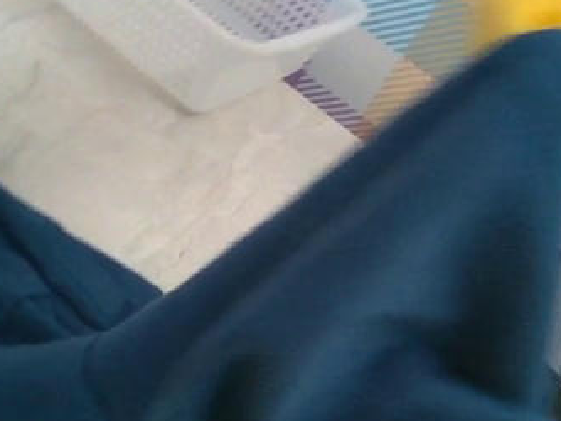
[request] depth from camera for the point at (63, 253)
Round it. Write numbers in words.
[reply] Sixteen inches.
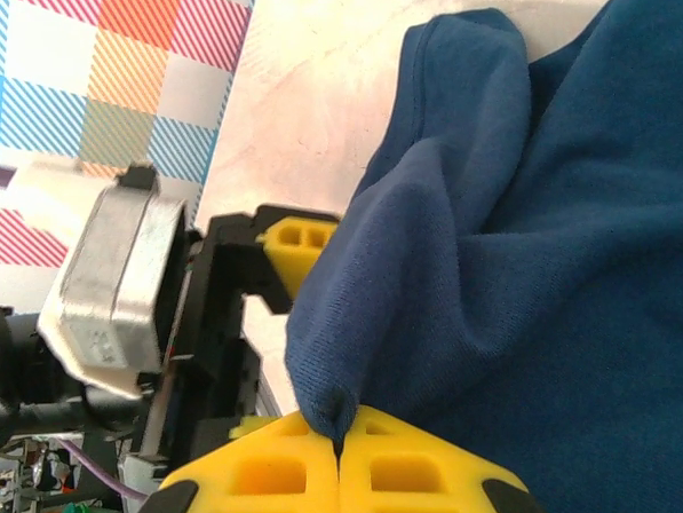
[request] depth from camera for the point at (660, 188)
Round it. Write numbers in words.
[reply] Six inches.
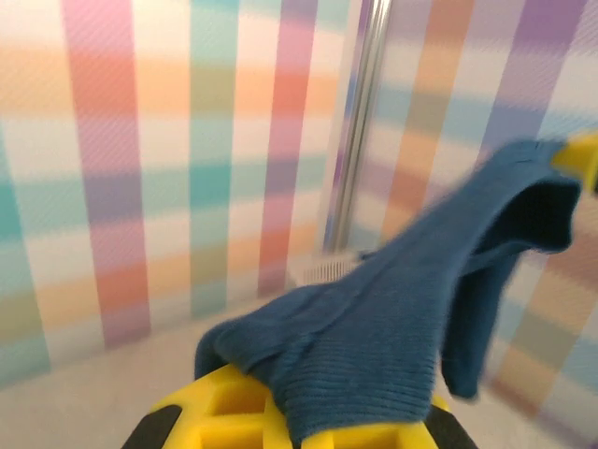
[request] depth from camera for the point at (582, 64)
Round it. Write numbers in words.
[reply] Twenty-two inches.
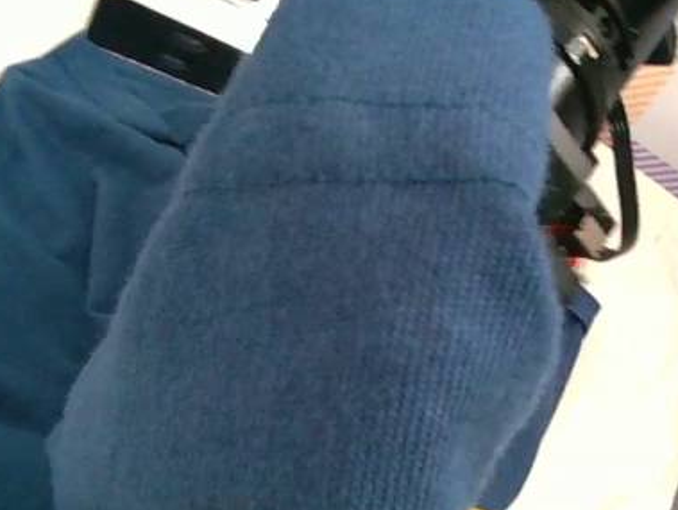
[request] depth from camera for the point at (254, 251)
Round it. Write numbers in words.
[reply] Three inches.
